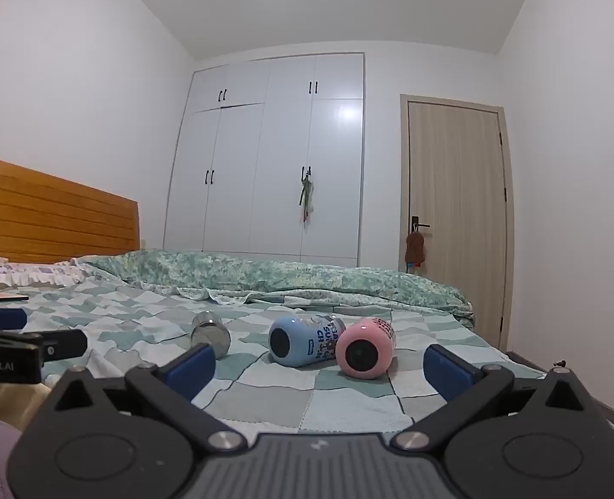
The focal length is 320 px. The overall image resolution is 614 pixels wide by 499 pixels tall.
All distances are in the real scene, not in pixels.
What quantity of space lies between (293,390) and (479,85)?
286.7 cm

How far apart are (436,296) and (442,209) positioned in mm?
1316

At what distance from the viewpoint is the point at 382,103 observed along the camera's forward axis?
2.357m

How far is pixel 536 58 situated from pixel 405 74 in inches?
44.62

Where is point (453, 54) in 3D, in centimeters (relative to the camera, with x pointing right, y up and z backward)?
(127.8, 178.9, -226.7)

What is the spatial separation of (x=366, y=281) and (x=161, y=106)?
2.391 meters

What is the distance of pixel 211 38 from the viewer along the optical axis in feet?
8.048

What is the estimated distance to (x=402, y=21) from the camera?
2114mm

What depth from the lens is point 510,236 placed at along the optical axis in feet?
6.801

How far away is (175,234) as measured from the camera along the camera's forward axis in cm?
262.7

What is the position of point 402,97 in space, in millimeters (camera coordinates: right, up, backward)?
(765, 1258, -2325)

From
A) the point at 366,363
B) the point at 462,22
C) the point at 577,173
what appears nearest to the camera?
the point at 366,363

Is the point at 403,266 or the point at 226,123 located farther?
the point at 226,123

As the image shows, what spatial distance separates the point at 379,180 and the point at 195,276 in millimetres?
1552

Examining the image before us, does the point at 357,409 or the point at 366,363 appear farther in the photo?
the point at 366,363

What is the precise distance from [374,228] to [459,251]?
0.659m

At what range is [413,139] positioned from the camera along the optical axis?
228.5cm

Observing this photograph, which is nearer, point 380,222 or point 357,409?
point 357,409

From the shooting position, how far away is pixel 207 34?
2.402 metres

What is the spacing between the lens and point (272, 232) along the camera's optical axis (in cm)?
244.0

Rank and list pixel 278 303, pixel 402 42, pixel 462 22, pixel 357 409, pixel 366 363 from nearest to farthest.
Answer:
pixel 357 409 → pixel 366 363 → pixel 278 303 → pixel 462 22 → pixel 402 42

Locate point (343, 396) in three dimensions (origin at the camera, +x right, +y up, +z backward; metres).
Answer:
(0.038, -0.157, -0.316)

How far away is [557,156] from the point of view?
57.11 inches
